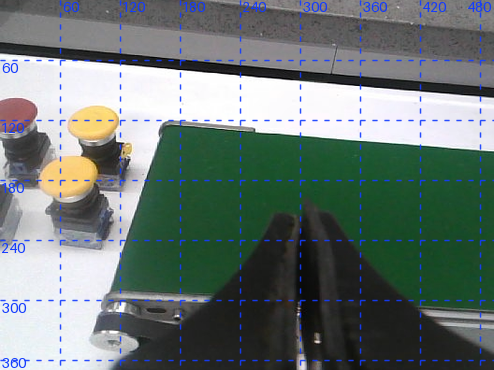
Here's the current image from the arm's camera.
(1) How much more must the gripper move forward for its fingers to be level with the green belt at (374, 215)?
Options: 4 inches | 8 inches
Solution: 8 inches
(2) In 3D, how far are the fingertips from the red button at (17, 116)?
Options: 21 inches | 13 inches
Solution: 13 inches
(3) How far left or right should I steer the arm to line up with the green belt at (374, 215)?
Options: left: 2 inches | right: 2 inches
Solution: right: 2 inches
